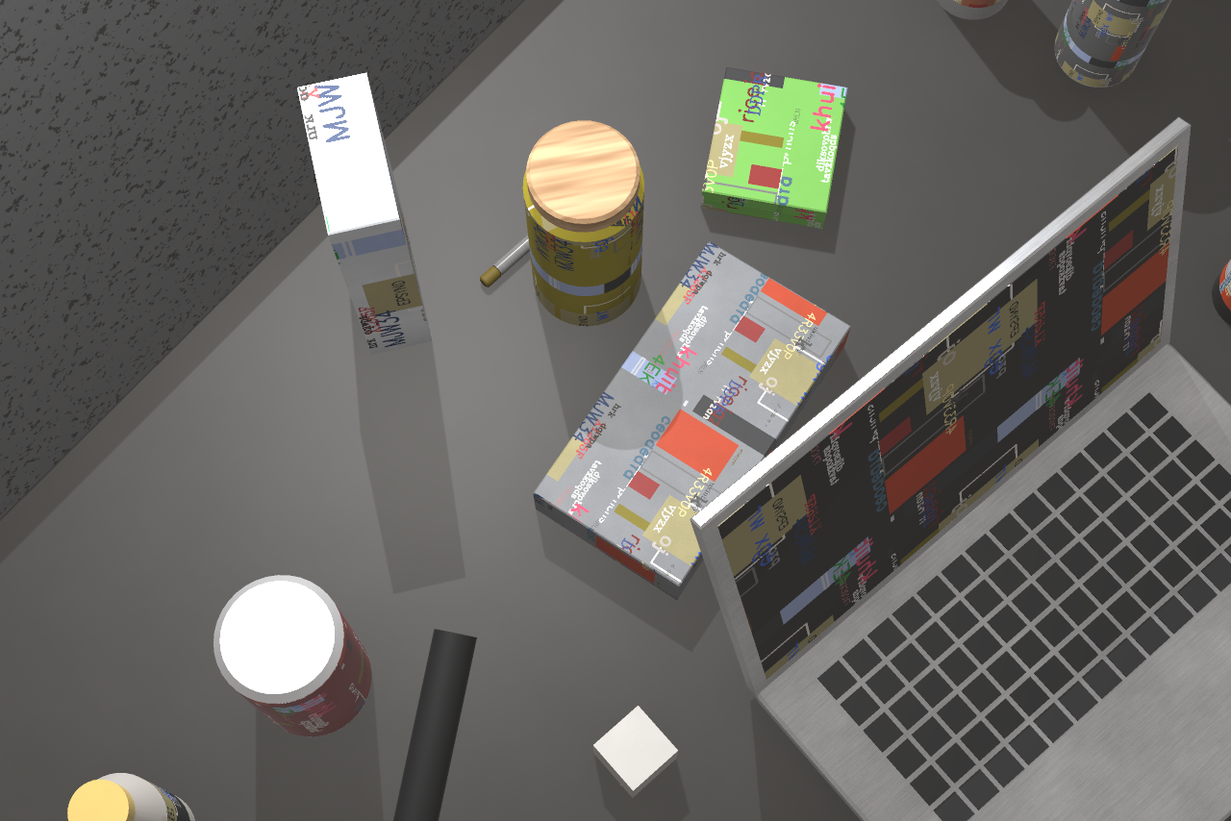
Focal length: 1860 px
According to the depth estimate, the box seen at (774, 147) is 112.9 centimetres from the camera.
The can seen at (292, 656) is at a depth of 93.3 centimetres.
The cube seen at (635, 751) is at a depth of 100.7 centimetres.
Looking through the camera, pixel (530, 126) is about 116.1 centimetres away.
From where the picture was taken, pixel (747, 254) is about 113.4 centimetres away.
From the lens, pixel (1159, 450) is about 108.1 centimetres away.
